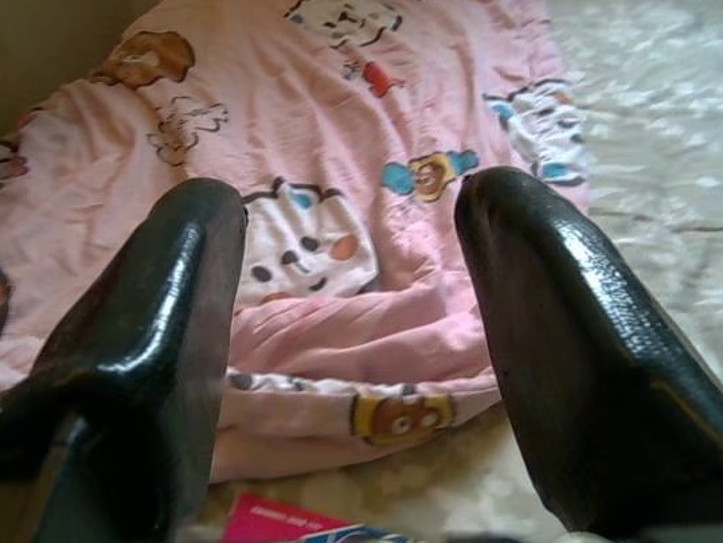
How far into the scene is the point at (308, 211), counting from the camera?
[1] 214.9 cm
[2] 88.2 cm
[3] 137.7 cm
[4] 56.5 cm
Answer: [4]
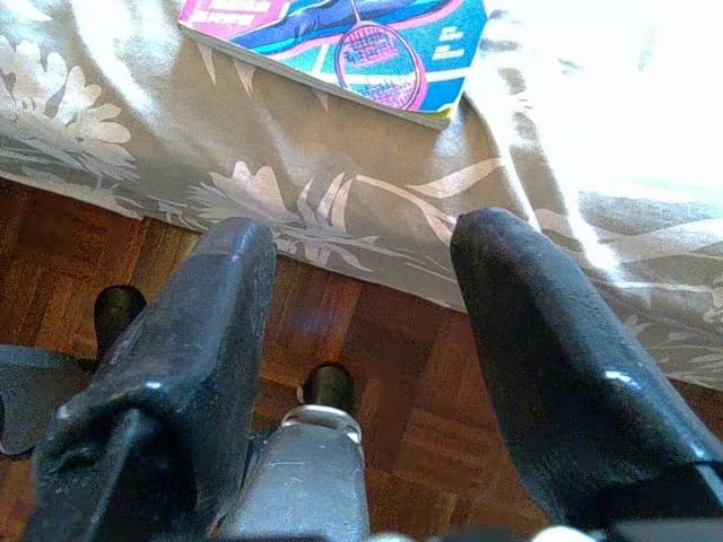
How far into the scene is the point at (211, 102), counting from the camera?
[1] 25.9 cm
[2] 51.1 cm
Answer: [1]
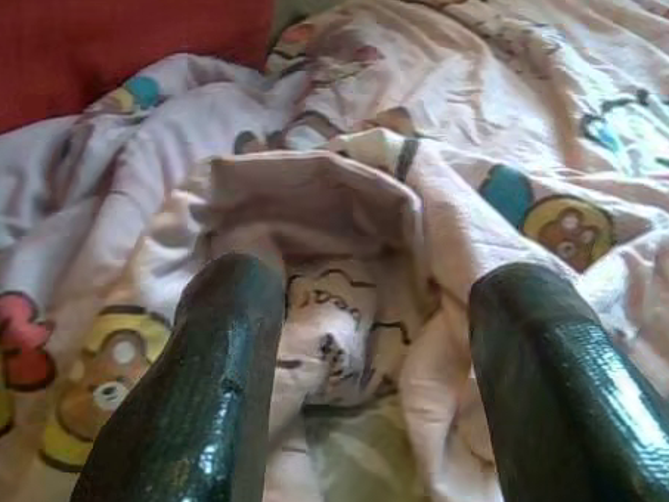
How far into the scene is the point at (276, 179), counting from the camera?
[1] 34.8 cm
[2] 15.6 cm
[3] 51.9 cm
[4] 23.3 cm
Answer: [1]
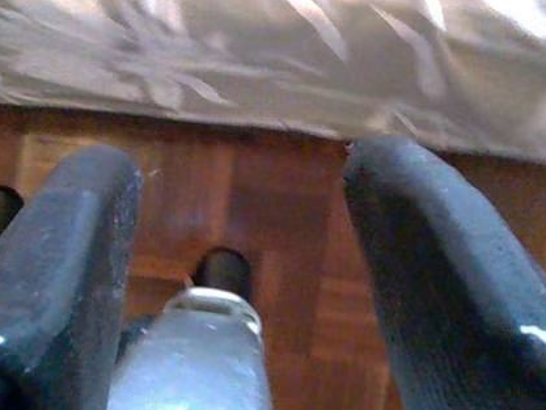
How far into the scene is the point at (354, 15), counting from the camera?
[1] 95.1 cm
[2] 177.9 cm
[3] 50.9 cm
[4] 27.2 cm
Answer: [4]
